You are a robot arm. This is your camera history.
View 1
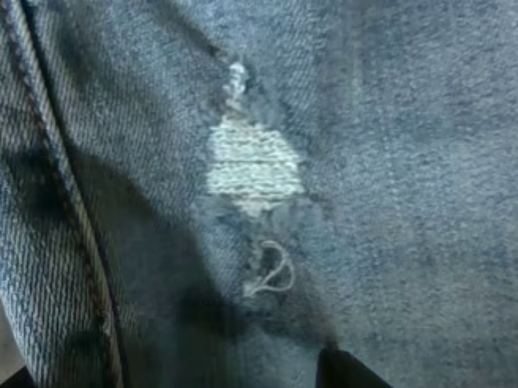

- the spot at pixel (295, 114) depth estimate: 9.5 cm
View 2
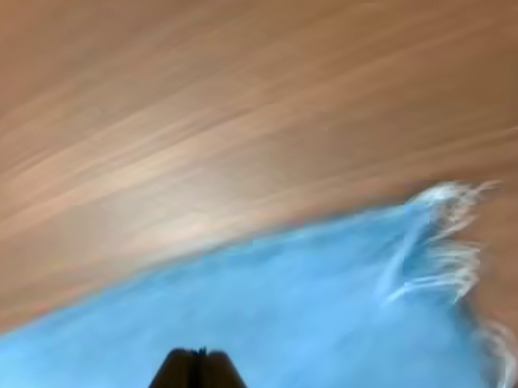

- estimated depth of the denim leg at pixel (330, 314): 24.4 cm
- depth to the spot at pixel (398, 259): 22.7 cm
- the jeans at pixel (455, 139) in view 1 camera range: 9.7 cm
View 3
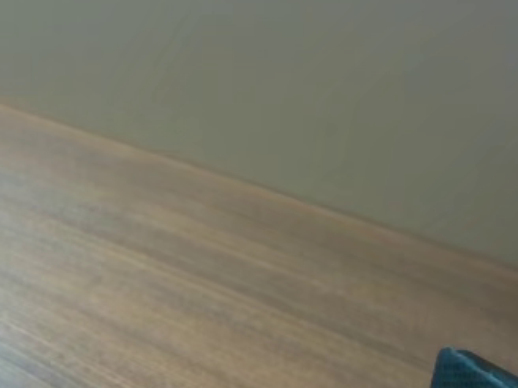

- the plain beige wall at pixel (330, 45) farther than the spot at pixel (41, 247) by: 13.1 cm
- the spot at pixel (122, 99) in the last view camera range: 68.0 cm
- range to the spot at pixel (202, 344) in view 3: 37.9 cm
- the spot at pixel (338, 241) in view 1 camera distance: 10.0 cm
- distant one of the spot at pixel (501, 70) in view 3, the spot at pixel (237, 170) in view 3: the spot at pixel (237, 170) in view 3
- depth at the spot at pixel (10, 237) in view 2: 34.7 cm
